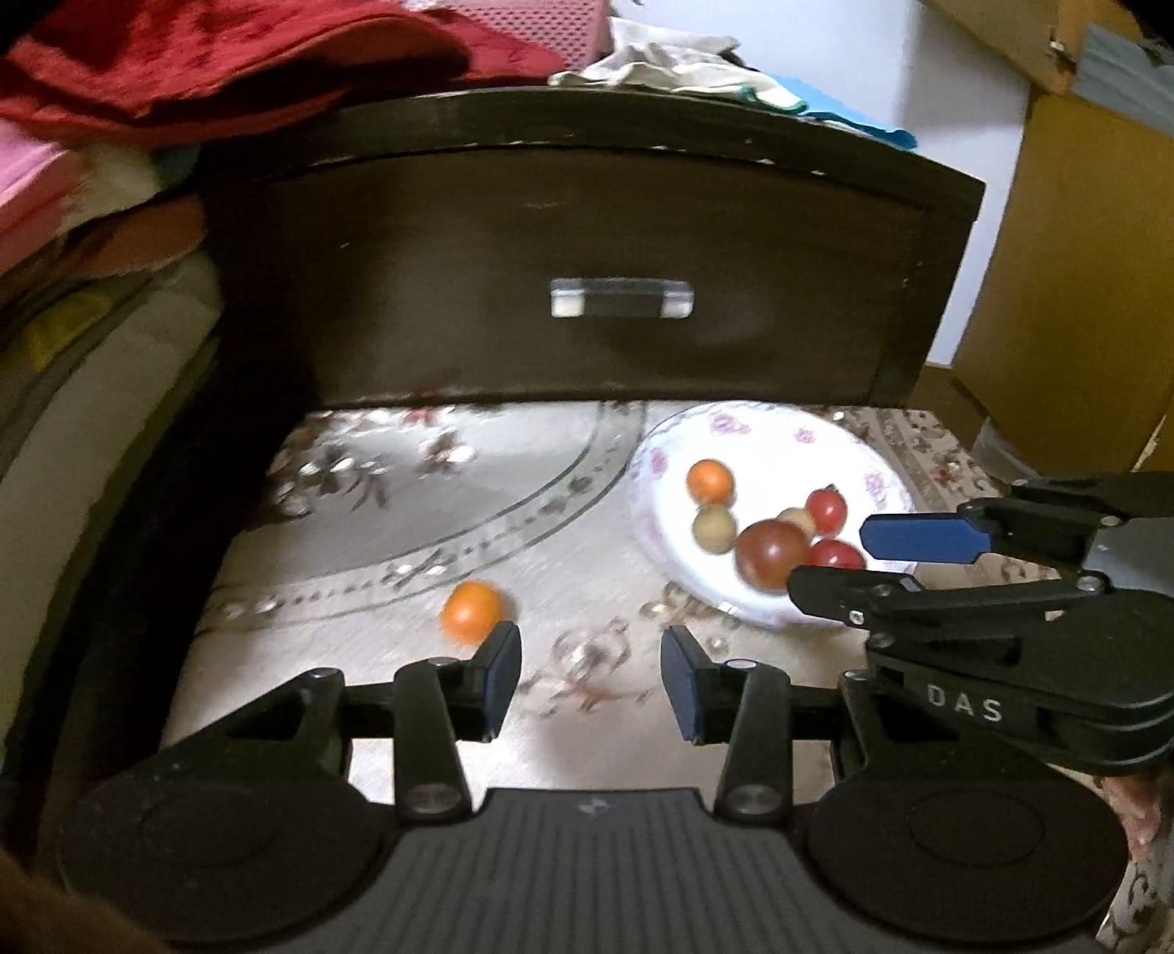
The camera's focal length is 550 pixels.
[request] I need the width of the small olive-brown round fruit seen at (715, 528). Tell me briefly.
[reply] I'd say 2.5 cm.
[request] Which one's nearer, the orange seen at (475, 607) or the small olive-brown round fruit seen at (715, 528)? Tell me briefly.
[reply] The nearer one is the orange.
